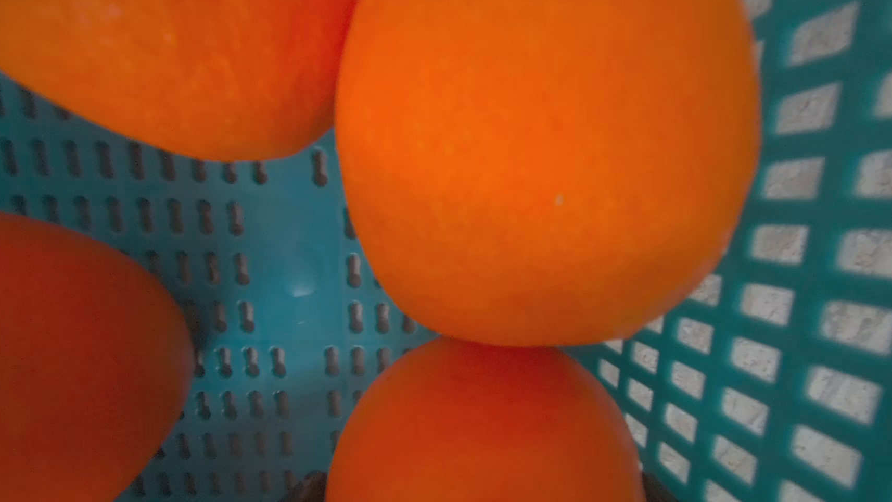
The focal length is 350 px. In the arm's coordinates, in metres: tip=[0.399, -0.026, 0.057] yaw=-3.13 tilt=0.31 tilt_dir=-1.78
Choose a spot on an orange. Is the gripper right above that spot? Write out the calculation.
Orange: at (549, 91)
Where the gripper would land: (475, 400)
Error right in the picture ≈ 0.006 m
Error up in the picture ≈ 0.081 m
Picture right, in the arm's axes = (cos(yaw), sin(yaw)) = (cos(-3.13), sin(-3.13)) = (-1.000, -0.012)
Picture up, in the arm's axes = (-sin(yaw), cos(yaw)) = (0.012, -1.000)
Move = error right * picture right + error up * picture up = 0.006 * (-1.000, -0.012) + 0.081 * (0.012, -1.000) = (-0.005, -0.081) m
Target = tip + move = (0.399, -0.026) + (-0.005, -0.081) = (0.394, -0.107) m
Length of the move = sqrt((-0.005)^2 + (-0.081)^2) = 0.081 m
Lined up (within 0.02 m)? 0.081 >= 0.02, so no
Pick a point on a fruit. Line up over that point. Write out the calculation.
Fruit: at (91, 339)
Where the gripper would land: (475, 400)
Error right in the picture ≈ -0.090 m
Error up in the picture ≈ 0.039 m
Picture right, in the arm's axes = (cos(yaw), sin(yaw)) = (cos(-3.13), sin(-3.13)) = (-1.000, -0.012)
Picture up, in the arm's axes = (-sin(yaw), cos(yaw)) = (0.012, -1.000)
Move = error right * picture right + error up * picture up = -0.090 * (-1.000, -0.012) + 0.039 * (0.012, -1.000) = (0.090, -0.038) m
Target = tip + move = (0.399, -0.026) + (0.090, -0.038) = (0.489, -0.064) m
Length of the move = sqrt(0.090^2 + (-0.038)^2) = 0.098 m
Lined up already (within 0.02 m)? 0.098 >= 0.02, so no
